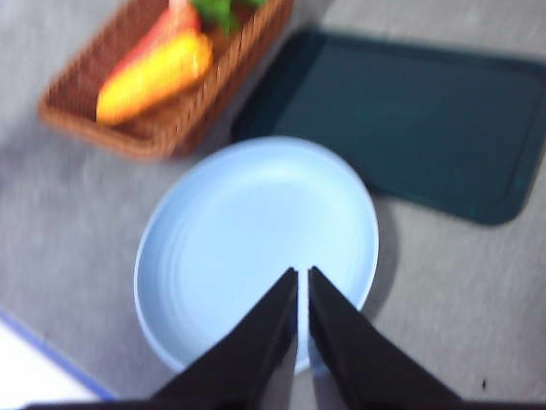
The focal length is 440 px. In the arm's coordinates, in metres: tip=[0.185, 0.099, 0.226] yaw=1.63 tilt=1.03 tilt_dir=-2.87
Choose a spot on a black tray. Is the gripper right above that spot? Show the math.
Black tray: at (420, 116)
Going straight down, the gripper lands at: (401, 398)
Offset right in the image ~ 0.045 m
Offset up in the image ~ 0.211 m
Image right, in the arm's axes = (cos(yaw), sin(yaw)) = (cos(1.63), sin(1.63)) = (-0.059, 0.998)
Image up, in the arm's axes = (-sin(yaw), cos(yaw)) = (-0.998, -0.059)
Move = offset right * image right + offset up * image up = 0.045 * (-0.059, 0.998) + 0.211 * (-0.998, -0.059) = (-0.213, 0.032) m
New position = tip + move = (0.185, 0.099) + (-0.213, 0.032) = (-0.028, 0.131) m
Length of the move = sqrt((-0.213)**2 + 0.032**2) = 0.215 m
Lined up (within 0.02 m)? 0.215 >= 0.02, so no
